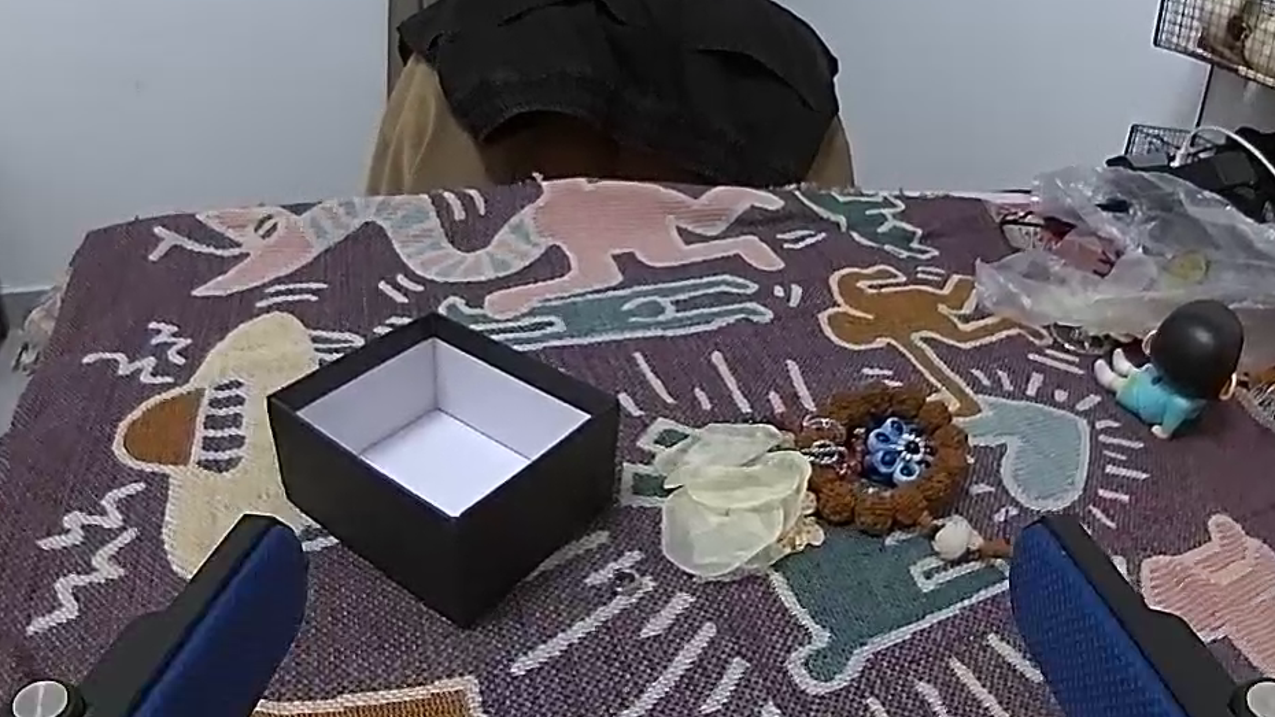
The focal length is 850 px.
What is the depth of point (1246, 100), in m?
0.851
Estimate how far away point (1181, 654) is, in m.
0.074
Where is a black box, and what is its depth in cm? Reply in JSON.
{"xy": [451, 457], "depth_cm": 40.4}
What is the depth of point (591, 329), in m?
0.529
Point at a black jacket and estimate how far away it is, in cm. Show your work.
Pixel: (695, 73)
Edge pixels: (400, 25), (835, 100)
Apparent size = sqrt((835 - 400)**2 + (100 - 25)**2) = 441 px
Physical size ~ 49.8 cm
Depth = focal length * physical size / apparent size = 850 * 49.8 / 441 = 96.0 cm
